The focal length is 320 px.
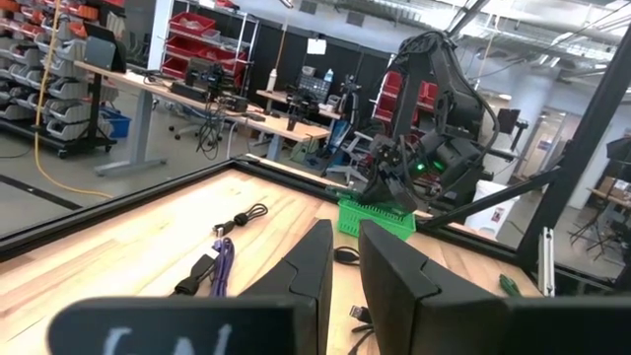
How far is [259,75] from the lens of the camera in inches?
189.64

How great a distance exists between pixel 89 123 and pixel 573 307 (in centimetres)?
332.4

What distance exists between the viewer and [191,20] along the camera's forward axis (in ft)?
15.129

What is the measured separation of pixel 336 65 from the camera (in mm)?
4654

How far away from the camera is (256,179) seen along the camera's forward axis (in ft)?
2.558

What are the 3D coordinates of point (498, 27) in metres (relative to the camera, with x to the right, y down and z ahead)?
(2.508, -2.134, 4.396)

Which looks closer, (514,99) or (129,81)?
(129,81)

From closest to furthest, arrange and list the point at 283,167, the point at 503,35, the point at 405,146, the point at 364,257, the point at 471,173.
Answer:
the point at 364,257
the point at 471,173
the point at 405,146
the point at 283,167
the point at 503,35

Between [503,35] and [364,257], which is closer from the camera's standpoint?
[364,257]

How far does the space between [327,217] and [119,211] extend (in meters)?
0.380

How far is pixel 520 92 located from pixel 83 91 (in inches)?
203.46

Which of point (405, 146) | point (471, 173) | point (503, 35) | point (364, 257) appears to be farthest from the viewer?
point (503, 35)

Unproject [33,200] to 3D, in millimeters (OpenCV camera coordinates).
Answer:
(-1715, 122, 1899)

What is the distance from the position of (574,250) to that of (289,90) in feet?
13.260

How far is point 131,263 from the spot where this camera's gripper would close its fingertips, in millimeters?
358

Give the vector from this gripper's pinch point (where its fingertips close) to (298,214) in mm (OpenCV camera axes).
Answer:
(-51, 50, 543)

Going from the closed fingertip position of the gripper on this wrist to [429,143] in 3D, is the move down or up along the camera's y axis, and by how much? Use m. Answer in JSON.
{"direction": "up", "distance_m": 0.084}

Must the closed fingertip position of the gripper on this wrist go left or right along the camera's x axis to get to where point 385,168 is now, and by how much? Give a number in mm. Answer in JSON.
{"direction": "right", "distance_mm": 110}

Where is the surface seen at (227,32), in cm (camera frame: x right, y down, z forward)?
(-135.6, -221.4, 473.5)

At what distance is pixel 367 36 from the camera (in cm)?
472.9

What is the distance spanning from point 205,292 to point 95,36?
102.39 inches

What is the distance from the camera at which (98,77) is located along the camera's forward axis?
254.2 centimetres

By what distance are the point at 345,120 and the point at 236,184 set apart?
3309 millimetres

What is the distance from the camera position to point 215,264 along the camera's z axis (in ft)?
1.287

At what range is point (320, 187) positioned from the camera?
83.2 cm

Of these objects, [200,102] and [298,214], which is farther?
[200,102]

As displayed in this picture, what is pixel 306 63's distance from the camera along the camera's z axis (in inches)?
185.28
